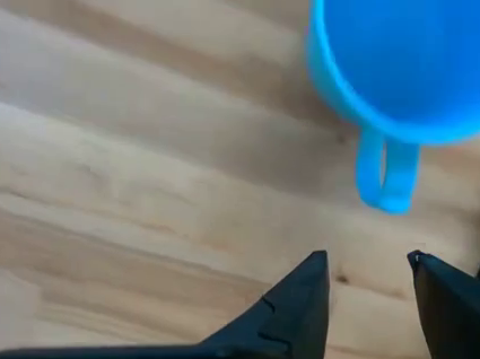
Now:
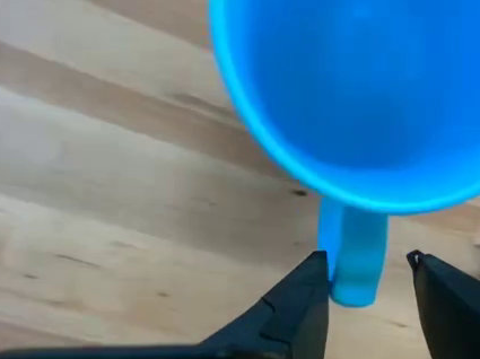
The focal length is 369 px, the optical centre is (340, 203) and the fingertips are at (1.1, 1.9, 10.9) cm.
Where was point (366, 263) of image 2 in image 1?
[401, 184]
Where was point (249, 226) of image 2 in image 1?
[299, 167]
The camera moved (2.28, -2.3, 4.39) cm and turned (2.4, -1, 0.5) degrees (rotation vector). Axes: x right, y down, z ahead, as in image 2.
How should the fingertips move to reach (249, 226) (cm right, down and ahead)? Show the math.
Match in image 1: (299, 167)
Lens distortion: small
Corrected for the turn = (299, 167) rotated by (-2.4, 1, -0.5) degrees = (305, 183)
Disparity in x = 305 - 249 = 56 px
Pixels from centre = 305 - 340 = -35 px
Depth = (focal length * move right - pixels from centre * move ahead) / disparity = (369 * 2.28 - (-35) * 4.39) / 56 = (841.32 - (-153.65)) / 56 = 994.97 / 56 = 17.8 cm
Right of the camera = (x - centre x) * depth / focal length = (249 - 340) * 17.8 / 369 = -4.4 cm
Down from the camera = (y - centre y) * depth / focal length = (226 - 203) * 17.8 / 369 = 1.1 cm
Offset = (right, down, depth) - fingertips = (-4.4, 1.1, 17.8) - (1.1, 1.9, 10.9) = (-5.5, -0.8, 6.9) cm
Between the fingers? no
